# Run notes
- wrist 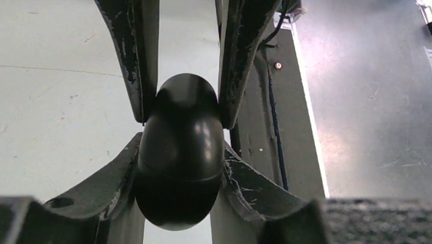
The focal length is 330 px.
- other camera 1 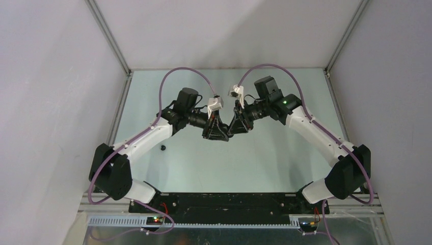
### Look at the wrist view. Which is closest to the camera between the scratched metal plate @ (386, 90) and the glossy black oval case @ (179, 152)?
Going with the glossy black oval case.

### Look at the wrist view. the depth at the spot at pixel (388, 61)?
Maybe 61.2 cm.

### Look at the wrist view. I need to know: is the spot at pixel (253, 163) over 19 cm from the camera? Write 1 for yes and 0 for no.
1

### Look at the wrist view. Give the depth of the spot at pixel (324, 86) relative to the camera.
50.9 cm, roughly.

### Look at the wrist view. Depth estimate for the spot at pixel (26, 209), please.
3.6 cm or so.

